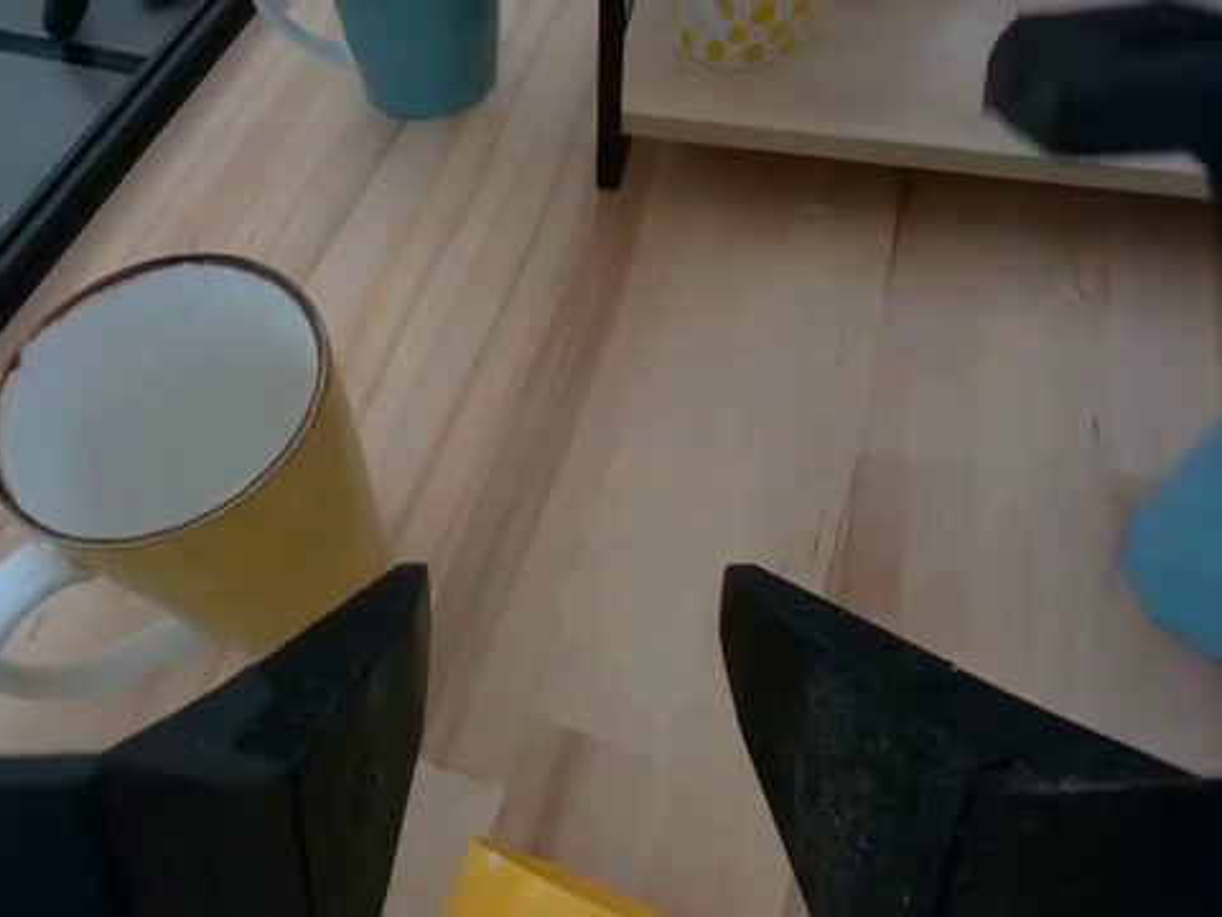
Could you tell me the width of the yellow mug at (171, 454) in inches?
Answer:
3.5 inches
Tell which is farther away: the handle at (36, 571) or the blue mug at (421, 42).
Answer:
The blue mug
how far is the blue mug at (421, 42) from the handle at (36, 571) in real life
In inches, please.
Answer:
12.4 inches
